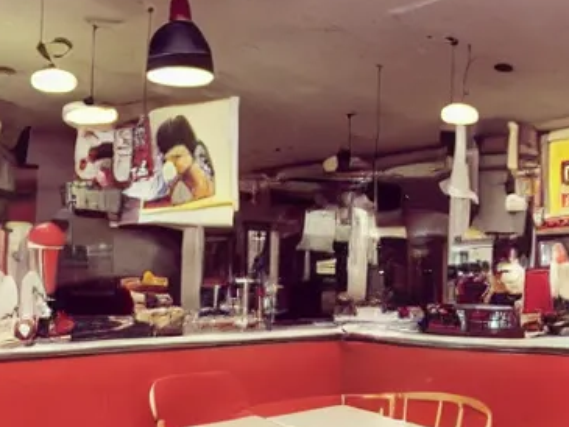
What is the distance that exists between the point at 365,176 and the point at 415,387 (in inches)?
144

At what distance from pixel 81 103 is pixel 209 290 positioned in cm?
156

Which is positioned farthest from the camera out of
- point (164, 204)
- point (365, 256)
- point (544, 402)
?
point (365, 256)

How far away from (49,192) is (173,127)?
1349 millimetres

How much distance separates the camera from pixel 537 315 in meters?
4.52

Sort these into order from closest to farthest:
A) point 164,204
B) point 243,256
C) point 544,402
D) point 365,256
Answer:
1. point 544,402
2. point 164,204
3. point 243,256
4. point 365,256

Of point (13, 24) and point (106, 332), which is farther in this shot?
point (13, 24)

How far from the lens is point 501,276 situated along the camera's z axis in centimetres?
527

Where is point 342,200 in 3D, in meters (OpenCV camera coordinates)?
(0.54, -0.12, 7.40)

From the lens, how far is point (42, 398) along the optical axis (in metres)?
3.65

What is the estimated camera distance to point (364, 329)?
16.2 ft

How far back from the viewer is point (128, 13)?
5.09m

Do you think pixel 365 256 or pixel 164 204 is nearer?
pixel 164 204

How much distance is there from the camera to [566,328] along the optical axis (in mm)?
4343

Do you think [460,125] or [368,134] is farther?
[368,134]

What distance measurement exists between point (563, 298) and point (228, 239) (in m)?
2.40

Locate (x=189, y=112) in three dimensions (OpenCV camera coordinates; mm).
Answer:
(-599, -623, 4813)

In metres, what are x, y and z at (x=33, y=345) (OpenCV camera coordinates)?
(-1.23, 0.64, 3.72)

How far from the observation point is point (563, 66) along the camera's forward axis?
20.1 ft

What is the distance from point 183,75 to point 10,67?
2449 millimetres

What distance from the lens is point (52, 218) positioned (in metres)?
5.50

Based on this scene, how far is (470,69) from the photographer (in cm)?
627

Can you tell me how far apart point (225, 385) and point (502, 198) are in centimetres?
475
